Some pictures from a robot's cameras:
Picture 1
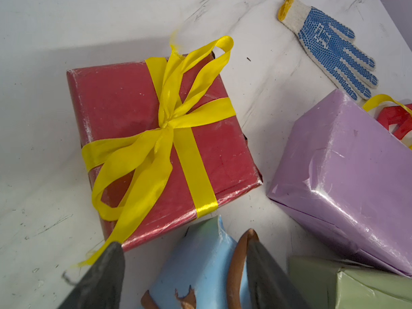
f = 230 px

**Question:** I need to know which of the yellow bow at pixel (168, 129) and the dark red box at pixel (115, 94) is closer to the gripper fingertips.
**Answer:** Closest is the yellow bow.

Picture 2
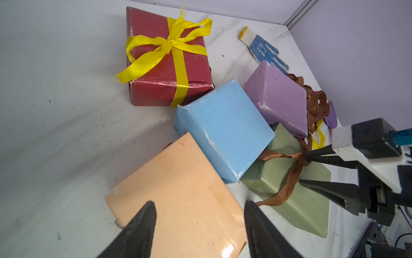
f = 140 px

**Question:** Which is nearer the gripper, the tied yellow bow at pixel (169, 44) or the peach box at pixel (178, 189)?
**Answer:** the peach box

